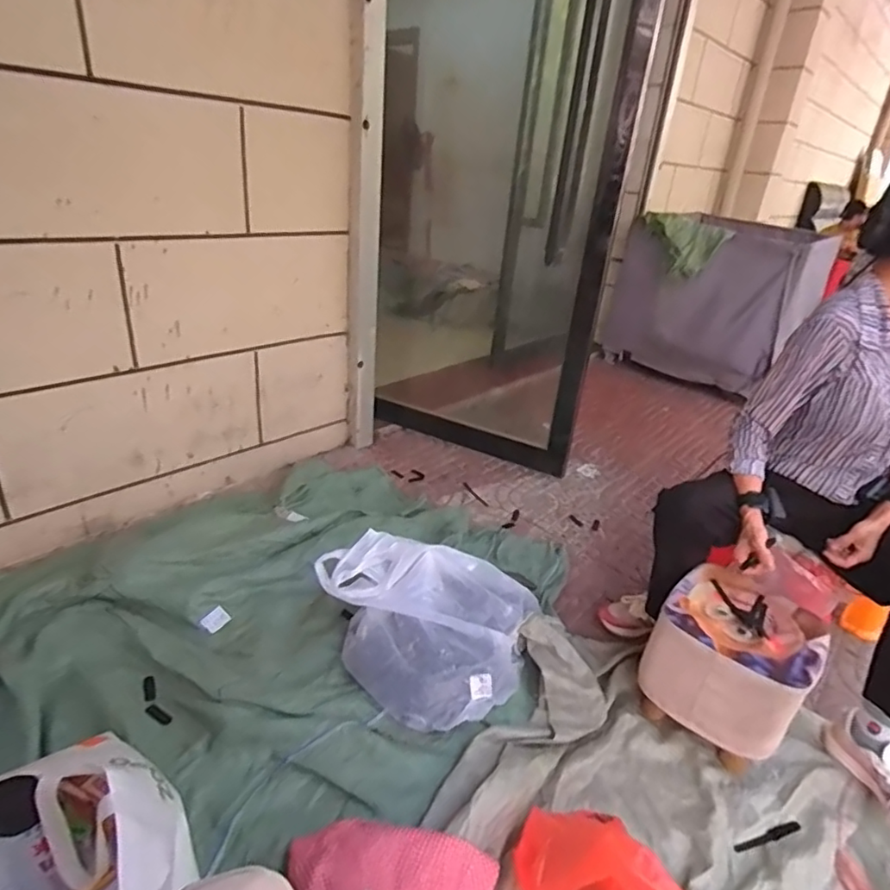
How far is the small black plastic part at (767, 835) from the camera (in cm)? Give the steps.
Edge pixels: (736, 852), (798, 822)
Physical size ~ 11.4 cm
Size in the image = sqrt((798 - 736)**2 + (852 - 822)**2) = 69 px
Focal length ~ 580 px
Distance from the camera = focal length * physical size / size in the image = 580 * 11.4 / 69 = 95.8 cm
